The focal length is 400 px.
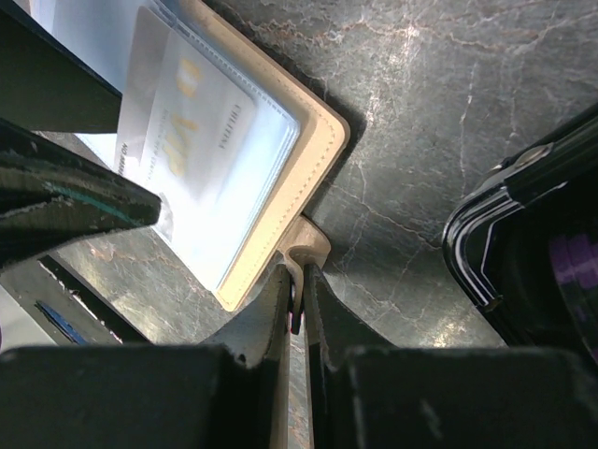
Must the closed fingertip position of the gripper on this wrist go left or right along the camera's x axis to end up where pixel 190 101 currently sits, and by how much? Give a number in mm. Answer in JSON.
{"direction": "left", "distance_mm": 38}

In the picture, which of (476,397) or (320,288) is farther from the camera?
(320,288)

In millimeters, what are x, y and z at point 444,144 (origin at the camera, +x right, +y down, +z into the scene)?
(39, -21, 107)

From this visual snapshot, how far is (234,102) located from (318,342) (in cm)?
8.4

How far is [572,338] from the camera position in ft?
0.220

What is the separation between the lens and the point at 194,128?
0.143 m

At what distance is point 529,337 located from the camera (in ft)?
0.238

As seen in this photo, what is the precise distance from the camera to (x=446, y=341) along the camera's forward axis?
134mm

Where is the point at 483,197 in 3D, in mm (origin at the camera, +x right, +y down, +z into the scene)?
(32, -5, 70)

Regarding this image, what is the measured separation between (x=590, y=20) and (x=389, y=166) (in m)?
0.056

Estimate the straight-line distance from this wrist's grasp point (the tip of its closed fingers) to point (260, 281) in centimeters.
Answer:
3.3

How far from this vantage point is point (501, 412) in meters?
0.030

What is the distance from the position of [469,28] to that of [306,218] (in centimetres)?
7.8

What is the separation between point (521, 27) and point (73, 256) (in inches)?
12.16

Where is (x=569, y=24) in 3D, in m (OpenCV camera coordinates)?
(0.056, -0.041, 0.082)

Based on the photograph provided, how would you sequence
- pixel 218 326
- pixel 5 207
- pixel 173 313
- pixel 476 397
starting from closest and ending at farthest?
pixel 476 397
pixel 5 207
pixel 218 326
pixel 173 313

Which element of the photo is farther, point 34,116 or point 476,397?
point 34,116

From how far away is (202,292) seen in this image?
0.695 feet

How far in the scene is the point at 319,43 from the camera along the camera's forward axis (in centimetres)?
11.6

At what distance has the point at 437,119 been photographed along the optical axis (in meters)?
0.105

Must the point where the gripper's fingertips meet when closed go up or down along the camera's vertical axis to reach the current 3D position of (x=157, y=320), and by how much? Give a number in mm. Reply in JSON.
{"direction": "down", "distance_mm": 44}

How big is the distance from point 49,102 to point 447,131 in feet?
0.452

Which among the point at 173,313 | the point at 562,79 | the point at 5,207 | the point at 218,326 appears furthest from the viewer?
the point at 173,313

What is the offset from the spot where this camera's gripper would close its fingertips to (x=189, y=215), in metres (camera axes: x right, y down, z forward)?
(-0.045, -0.021, 0.018)

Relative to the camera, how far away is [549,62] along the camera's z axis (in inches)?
3.41

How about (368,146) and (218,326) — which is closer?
(368,146)

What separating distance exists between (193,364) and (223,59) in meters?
0.114
